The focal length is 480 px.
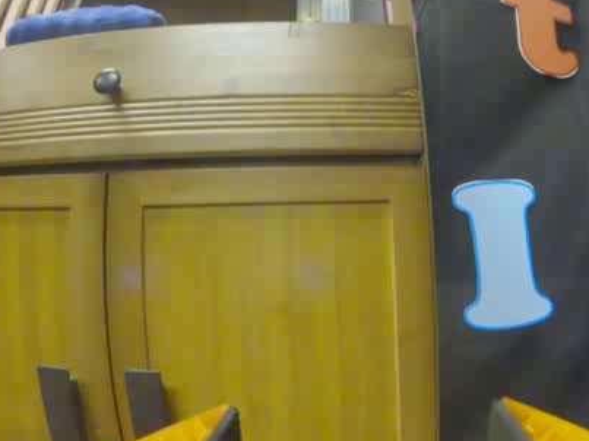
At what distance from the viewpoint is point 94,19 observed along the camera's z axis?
16.82 inches

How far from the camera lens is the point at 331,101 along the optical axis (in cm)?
40.2

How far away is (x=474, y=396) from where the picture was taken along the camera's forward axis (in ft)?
2.440

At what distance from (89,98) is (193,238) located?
0.179 meters

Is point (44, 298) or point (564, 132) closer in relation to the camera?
point (44, 298)

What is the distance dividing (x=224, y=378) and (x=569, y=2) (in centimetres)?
118.1

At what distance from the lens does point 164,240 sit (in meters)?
0.387

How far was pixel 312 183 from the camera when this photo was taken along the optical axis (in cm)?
39.5

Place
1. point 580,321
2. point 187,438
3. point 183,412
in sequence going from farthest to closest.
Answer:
point 580,321, point 183,412, point 187,438

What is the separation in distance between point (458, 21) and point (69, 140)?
82.8cm

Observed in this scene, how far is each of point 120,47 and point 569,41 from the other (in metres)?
0.967

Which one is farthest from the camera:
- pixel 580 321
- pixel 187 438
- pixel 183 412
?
pixel 580 321

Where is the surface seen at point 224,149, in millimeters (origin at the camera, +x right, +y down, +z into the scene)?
(-60, -68, 391)

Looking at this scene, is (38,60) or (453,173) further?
(453,173)

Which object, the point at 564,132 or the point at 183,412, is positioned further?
the point at 564,132

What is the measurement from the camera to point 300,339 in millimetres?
379

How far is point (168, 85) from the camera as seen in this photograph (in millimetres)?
399

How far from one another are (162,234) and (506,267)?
62.7 centimetres

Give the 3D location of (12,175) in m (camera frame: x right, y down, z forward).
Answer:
(-0.272, -0.047, 0.389)

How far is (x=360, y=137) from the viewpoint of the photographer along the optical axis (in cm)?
39.5

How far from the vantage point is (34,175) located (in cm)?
39.0

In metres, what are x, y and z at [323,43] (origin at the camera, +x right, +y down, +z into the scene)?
(0.024, -0.190, 0.414)

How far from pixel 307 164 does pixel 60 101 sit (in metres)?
0.246
